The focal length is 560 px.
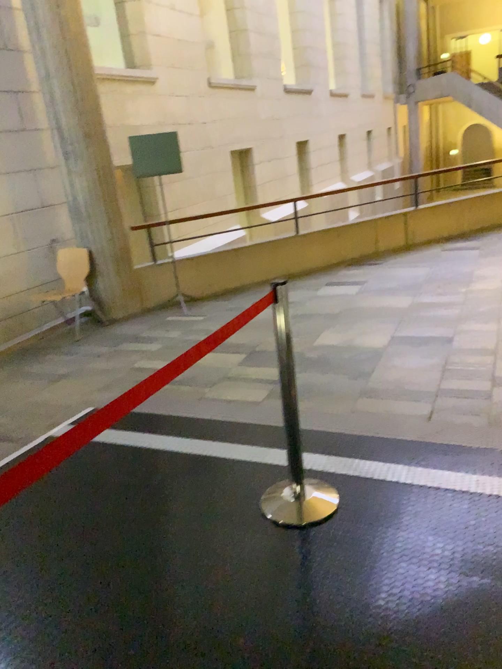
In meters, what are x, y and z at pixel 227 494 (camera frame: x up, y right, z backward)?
(-0.78, -0.10, -2.61)

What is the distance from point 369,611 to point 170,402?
6.90ft

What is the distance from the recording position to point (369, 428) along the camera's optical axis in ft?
10.2

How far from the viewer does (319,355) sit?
4254 mm

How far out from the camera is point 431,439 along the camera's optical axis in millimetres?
2908

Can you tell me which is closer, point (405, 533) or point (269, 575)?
point (269, 575)

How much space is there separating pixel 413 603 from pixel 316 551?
1.38 feet

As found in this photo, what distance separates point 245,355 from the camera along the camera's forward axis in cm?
450

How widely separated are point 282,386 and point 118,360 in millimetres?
2670

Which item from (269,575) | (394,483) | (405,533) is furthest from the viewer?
(394,483)

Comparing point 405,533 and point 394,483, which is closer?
point 405,533

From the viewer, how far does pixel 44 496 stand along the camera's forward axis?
2.73 metres

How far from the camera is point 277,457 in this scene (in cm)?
294

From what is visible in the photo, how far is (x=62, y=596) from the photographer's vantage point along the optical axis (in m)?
2.04

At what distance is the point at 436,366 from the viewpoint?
150 inches

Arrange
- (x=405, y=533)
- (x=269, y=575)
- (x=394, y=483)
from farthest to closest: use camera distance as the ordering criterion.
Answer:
(x=394, y=483), (x=405, y=533), (x=269, y=575)

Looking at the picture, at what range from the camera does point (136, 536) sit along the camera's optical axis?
2.35 m

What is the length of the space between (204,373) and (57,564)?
2.13 m

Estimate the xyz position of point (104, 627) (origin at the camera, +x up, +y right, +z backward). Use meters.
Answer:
(-1.01, -0.49, -1.88)

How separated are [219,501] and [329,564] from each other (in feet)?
2.15

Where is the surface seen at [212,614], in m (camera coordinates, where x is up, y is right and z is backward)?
(-0.97, -0.13, -1.88)

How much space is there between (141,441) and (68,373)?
5.20 feet

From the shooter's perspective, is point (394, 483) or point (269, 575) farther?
point (394, 483)
